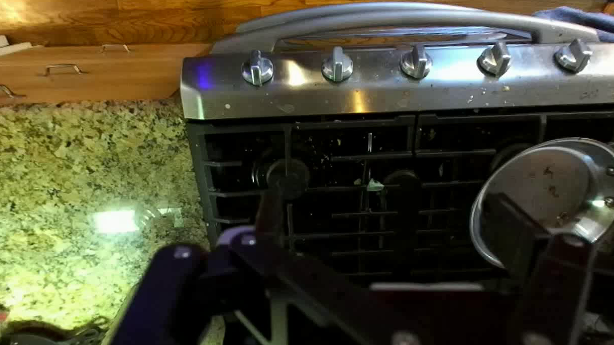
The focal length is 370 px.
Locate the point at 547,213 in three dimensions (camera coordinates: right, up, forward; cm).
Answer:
(44.8, -7.7, 67.8)

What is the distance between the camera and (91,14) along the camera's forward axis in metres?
1.370

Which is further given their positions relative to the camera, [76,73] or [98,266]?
[76,73]

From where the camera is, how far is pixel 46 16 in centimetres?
137.1

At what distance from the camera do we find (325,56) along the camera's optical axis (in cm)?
58.5

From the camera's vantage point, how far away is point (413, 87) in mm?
577

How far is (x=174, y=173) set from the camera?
659 mm

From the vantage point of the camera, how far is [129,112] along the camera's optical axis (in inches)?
23.90

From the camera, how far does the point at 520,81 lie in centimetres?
57.7

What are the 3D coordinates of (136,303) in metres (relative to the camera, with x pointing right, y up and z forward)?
(-0.037, -0.029, 0.082)

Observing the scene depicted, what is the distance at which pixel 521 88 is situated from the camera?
58.0 cm

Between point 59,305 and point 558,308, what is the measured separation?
3.146 ft

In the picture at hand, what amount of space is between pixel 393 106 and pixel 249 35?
27.0 cm

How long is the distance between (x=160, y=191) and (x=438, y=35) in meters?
0.560

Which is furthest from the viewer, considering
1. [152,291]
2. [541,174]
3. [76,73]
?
[76,73]

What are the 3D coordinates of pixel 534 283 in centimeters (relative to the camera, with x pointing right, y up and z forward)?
(5.4, -2.7, 8.6)

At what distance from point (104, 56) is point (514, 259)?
4.108 ft

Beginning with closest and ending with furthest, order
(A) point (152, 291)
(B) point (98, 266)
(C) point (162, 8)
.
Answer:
(A) point (152, 291) → (B) point (98, 266) → (C) point (162, 8)

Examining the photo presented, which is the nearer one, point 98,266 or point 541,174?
point 541,174

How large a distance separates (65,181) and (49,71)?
38.0cm

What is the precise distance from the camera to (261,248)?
10.9cm

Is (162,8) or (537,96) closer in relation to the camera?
(537,96)

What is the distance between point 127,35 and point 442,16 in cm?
121.1
